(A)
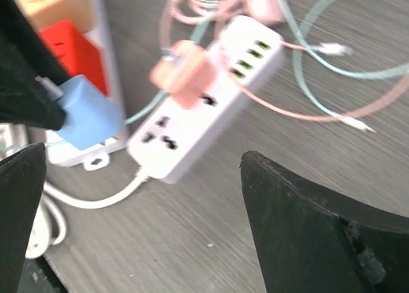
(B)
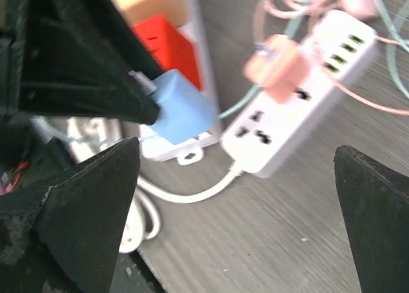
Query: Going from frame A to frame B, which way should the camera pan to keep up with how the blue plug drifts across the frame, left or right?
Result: Right
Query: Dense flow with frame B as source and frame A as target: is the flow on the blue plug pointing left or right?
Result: Left
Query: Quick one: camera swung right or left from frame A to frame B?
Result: Left
